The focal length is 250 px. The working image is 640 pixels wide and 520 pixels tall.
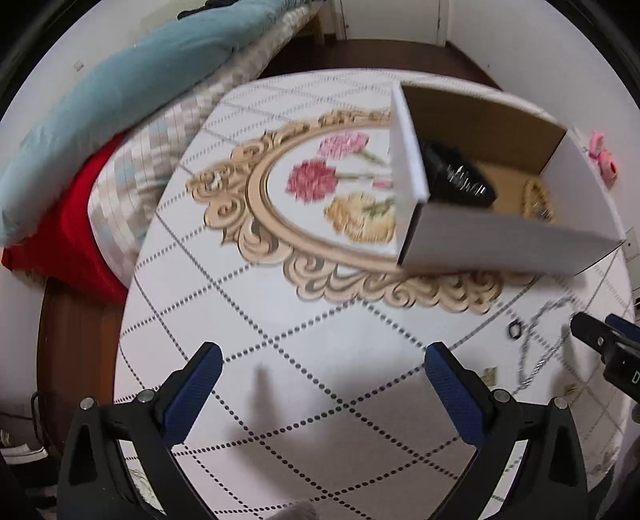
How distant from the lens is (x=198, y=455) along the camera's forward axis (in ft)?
0.400

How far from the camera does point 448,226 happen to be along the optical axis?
10.2 cm

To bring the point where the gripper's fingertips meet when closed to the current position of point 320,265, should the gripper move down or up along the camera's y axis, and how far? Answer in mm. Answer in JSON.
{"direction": "up", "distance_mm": 39}

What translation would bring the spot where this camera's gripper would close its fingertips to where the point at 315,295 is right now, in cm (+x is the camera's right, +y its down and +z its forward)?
(-0.5, -2.0, 2.4)

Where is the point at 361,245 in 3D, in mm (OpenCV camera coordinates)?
(26, -18, 163)

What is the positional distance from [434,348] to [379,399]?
0.170 feet

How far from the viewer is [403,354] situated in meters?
0.134

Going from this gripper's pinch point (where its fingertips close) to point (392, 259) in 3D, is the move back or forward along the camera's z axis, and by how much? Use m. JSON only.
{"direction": "forward", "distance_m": 0.026}

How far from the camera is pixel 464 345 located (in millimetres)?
130

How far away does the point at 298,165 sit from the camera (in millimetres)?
198

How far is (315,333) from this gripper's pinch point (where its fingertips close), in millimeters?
16

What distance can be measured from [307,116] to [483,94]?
0.260m

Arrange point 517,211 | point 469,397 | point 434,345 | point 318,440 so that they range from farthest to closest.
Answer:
1. point 517,211
2. point 318,440
3. point 434,345
4. point 469,397

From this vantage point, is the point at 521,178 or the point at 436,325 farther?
the point at 521,178

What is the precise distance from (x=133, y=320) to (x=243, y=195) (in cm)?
15.0

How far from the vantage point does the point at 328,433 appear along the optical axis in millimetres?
123

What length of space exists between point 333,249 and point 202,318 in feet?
0.347

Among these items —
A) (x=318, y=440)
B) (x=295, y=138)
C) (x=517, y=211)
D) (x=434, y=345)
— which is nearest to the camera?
(x=434, y=345)

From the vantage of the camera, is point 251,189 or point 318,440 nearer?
point 318,440

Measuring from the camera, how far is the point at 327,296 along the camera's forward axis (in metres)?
0.154

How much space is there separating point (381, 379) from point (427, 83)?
350 mm

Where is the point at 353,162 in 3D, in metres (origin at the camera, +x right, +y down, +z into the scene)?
(0.026, -0.092, 0.192)

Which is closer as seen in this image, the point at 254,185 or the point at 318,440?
the point at 318,440

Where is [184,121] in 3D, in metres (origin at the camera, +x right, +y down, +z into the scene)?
(-0.207, -0.225, 0.275)

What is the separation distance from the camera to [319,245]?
167 millimetres

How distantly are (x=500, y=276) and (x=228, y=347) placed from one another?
0.194 metres

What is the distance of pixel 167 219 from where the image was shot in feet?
0.655
